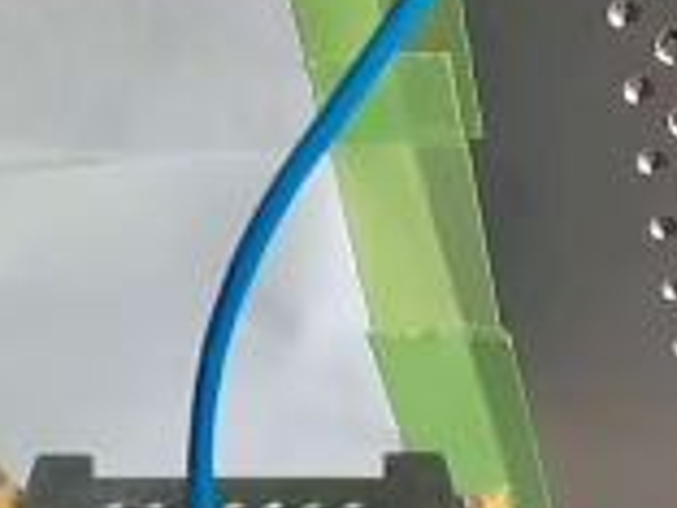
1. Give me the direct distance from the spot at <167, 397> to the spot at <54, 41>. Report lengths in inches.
about 5.4 inches
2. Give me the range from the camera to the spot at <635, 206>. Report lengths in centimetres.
about 34.5 centimetres
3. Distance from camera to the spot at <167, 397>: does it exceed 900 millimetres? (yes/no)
no
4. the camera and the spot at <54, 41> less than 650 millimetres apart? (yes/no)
yes
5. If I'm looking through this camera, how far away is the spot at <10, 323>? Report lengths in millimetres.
about 473 millimetres
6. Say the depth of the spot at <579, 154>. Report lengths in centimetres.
about 34.1 centimetres
